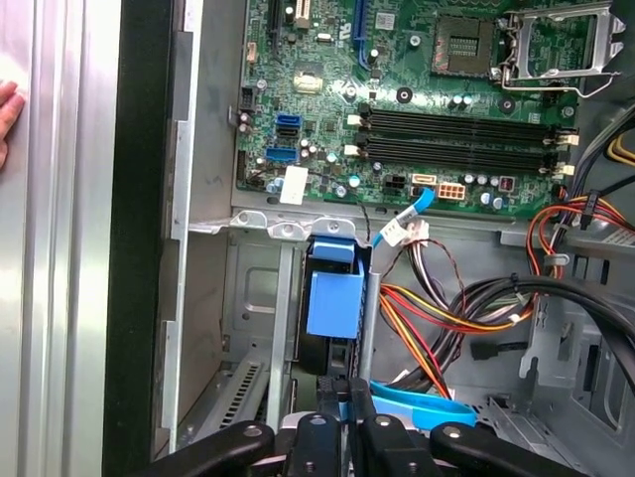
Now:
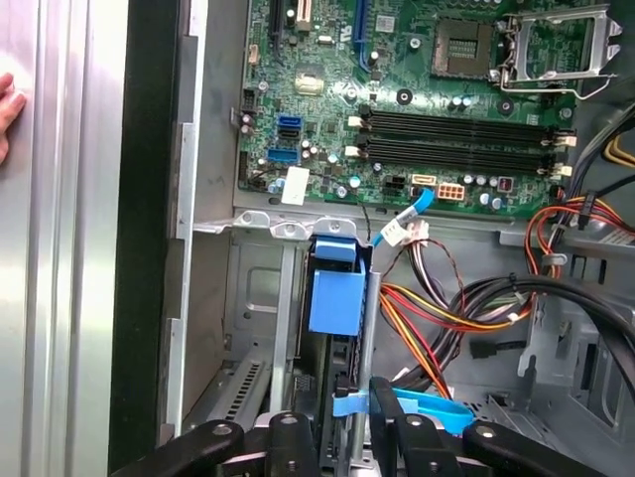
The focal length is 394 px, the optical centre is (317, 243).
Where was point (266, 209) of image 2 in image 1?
[264, 208]
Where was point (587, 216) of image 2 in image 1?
[590, 215]
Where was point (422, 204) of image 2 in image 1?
[422, 203]
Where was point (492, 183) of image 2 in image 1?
[493, 182]
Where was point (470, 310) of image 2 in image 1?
[471, 311]
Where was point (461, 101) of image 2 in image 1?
[462, 100]
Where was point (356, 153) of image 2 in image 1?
[356, 152]
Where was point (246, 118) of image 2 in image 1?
[244, 117]
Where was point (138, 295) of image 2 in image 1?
[132, 297]
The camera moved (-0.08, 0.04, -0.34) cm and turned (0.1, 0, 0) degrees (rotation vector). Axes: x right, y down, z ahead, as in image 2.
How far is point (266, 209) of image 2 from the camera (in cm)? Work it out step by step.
Match in image 1: (264, 208)
Lens distortion: small
Corrected for the turn = (264, 208) rotated by (-0.1, 0, 0) degrees = (264, 209)
Disparity in x = 264 - 266 = -2 px, too small to triangulate
Estimated depth: about 30.6 cm
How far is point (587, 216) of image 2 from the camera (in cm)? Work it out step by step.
Match in image 1: (590, 215)
Lens distortion: small
Corrected for the turn = (590, 215) rotated by (-0.1, 0, 0) degrees = (590, 216)
Disparity in x = 590 - 587 = 3 px, too small to triangulate
Estimated depth: about 24.7 cm
